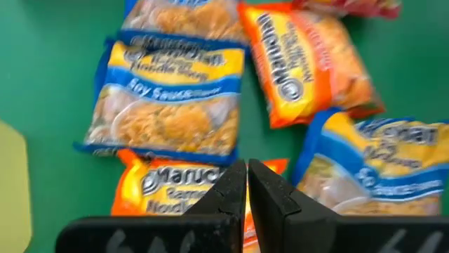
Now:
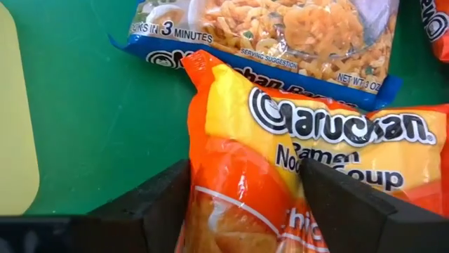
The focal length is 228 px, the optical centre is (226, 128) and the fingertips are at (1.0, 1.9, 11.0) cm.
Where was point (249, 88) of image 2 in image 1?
[143, 171]
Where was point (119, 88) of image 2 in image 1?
[83, 170]
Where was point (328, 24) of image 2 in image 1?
[188, 123]
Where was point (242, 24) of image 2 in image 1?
[140, 131]
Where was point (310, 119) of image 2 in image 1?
[181, 173]
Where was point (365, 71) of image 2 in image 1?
[217, 143]
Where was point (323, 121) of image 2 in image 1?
[191, 173]
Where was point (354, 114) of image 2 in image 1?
[210, 168]
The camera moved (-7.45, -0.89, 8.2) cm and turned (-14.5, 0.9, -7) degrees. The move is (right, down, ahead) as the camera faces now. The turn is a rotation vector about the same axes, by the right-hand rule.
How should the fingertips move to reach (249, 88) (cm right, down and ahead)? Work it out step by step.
Same point in image 1: (143, 171)
Lens distortion: small
With the camera's turn undone = (143, 171) rotated by (14.5, -0.9, 7) degrees = (139, 102)
Disparity in x = 139 - 249 = -110 px
Pixels from centre = 139 - 226 = -87 px
Depth = (focal length * move right - pixels from centre * move ahead) / disparity = (228 * (-7.45) - (-87) * 8.2) / (-110) = (-1698.6 - (-713.4)) / (-110) = -985.2 / (-110) = 9.0 cm
Right of the camera = (x - centre x) * depth / focal length = (249 - 226) * 9.0 / 228 = 0.9 cm
Down from the camera = (y - centre y) * depth / focal length = (88 - 128) * 9.0 / 228 = -1.6 cm
From the fingertips = (right, down, depth) - fingertips = (0.9, -1.6, 9.0) - (1.0, 1.9, 11.0) = (-0.1, -3.5, -2.0) cm
If I closed now, would that point be between the fingertips? no
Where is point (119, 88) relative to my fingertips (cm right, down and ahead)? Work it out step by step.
Same point in image 1: (83, 170)
Lens distortion: small
With the camera's turn undone = (83, 170) rotated by (14.5, -0.9, 7) degrees = (78, 94)
Disparity in x = 78 - 119 = -41 px
Pixels from centre = 78 - 226 = -148 px
Depth = (focal length * move right - pixels from centre * move ahead) / disparity = (228 * (-7.45) - (-148) * 8.2) / (-41) = (-1698.6 - (-1213.6)) / (-41) = -485 / (-41) = 11.8 cm
Right of the camera = (x - centre x) * depth / focal length = (119 - 226) * 11.8 / 228 = -5.5 cm
Down from the camera = (y - centre y) * depth / focal length = (88 - 128) * 11.8 / 228 = -2.1 cm
From the fingertips = (right, down, depth) - fingertips = (-5.5, -2.1, 11.8) - (1.0, 1.9, 11.0) = (-6.5, -4.0, 0.8) cm
If I closed now, would that point be between the fingertips? no
